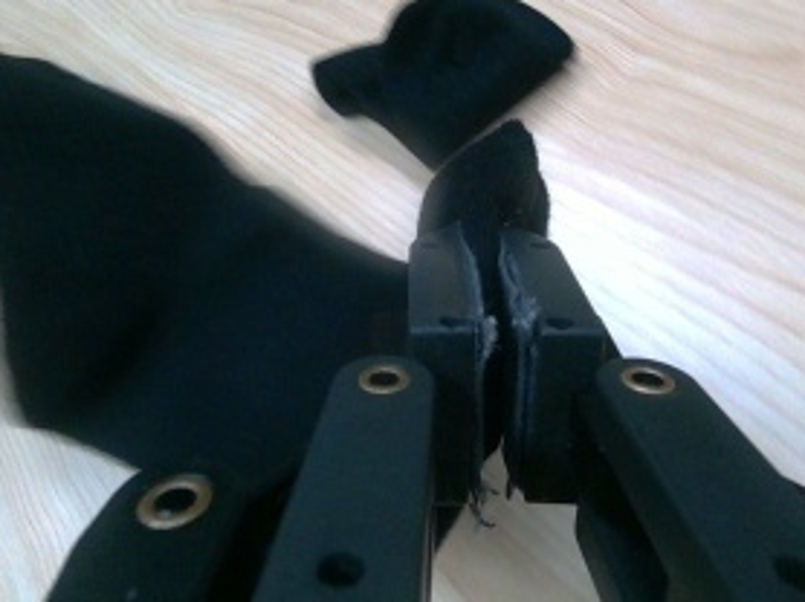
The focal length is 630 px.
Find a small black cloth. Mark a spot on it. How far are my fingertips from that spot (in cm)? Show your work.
Where the fingertips would meet: at (465, 291), depth: about 11.2 cm
Small black cloth: at (473, 47), depth: about 24.8 cm
Forward = object depth - fingertip depth = 24.8 - 11.2 = 13.6 cm
Right of the fingertips: about 1.4 cm
Down from the fingertips: about -8.8 cm
Total distance = sqrt(forward^2 + right^2 + down^2) = sqrt(13.6^2 + 1.4^2 + (-8.8)^2) = 16.3 cm
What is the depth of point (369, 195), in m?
0.255
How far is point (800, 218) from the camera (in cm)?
21.0
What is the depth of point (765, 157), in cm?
22.6
